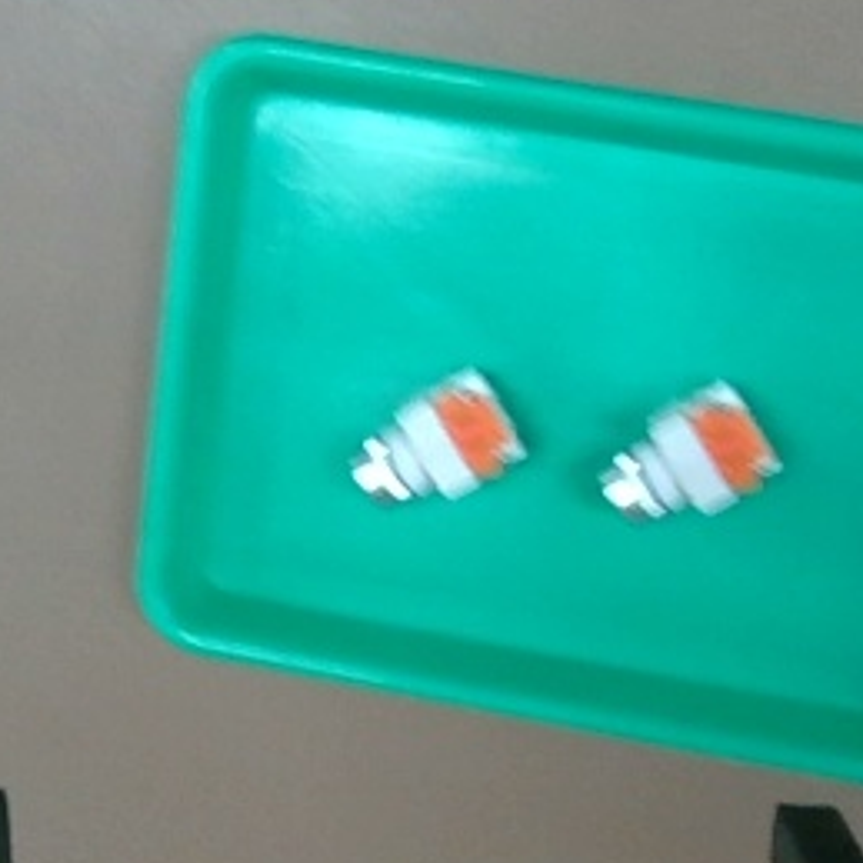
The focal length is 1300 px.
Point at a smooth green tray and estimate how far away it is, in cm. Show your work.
Position in the image: (391, 224)
Edge pixels: (550, 717), (648, 99)
Size in the image = sqrt((648 - 550)^2 + (717 - 99)^2) = 626 px
True size: about 25.0 cm
Distance = focal length * true size / size in the image = 1300 * 25.0 / 626 = 51.9 cm
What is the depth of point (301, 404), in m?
0.539
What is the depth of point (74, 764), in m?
0.583
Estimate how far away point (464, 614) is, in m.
0.550
